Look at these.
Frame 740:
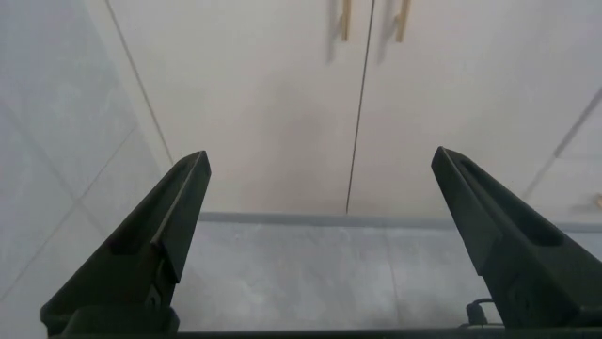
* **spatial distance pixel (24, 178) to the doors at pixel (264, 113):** 347 mm
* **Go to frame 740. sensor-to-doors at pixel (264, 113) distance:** 549 mm
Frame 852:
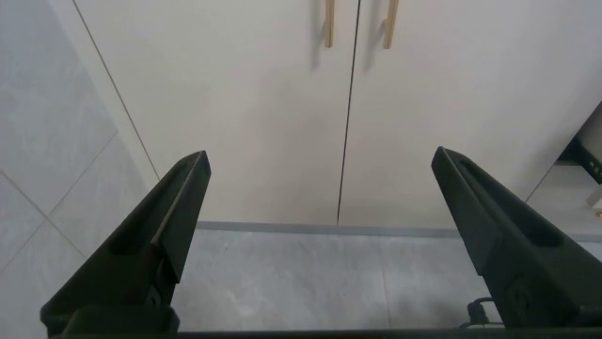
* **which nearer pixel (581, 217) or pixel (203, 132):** pixel (203, 132)
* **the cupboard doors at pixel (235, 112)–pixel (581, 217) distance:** 749 mm
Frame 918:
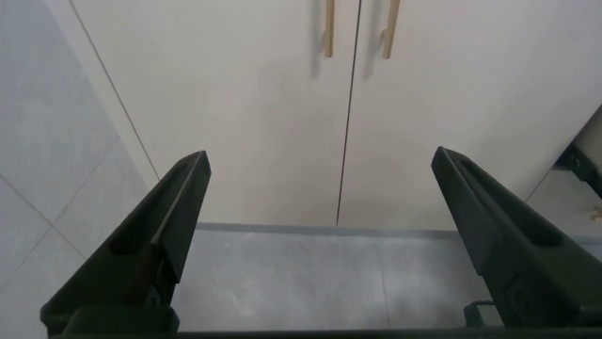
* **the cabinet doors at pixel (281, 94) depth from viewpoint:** 477 mm
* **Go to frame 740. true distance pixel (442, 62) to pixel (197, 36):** 380 mm
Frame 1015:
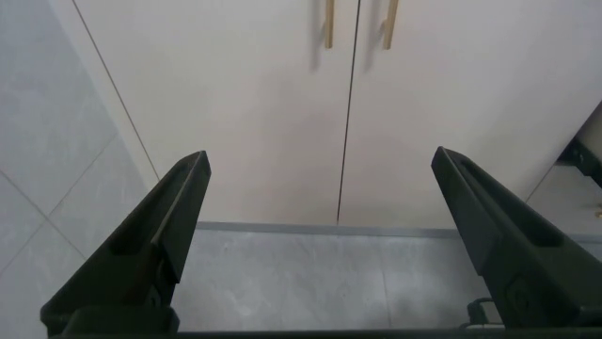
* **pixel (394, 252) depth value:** 781 mm
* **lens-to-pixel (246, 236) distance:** 821 mm
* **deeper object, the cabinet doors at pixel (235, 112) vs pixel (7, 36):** the cabinet doors at pixel (235, 112)
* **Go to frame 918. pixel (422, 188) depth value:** 611 mm
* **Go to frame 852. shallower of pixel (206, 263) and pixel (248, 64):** pixel (248, 64)
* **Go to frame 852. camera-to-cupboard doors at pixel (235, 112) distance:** 510 mm
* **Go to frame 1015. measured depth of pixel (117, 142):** 551 mm
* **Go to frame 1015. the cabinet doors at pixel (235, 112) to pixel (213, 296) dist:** 456 mm
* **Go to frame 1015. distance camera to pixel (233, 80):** 468 mm
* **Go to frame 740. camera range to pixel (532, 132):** 538 mm
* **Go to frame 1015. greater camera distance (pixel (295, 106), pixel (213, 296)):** pixel (213, 296)
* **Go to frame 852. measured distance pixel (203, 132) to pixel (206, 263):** 381 mm
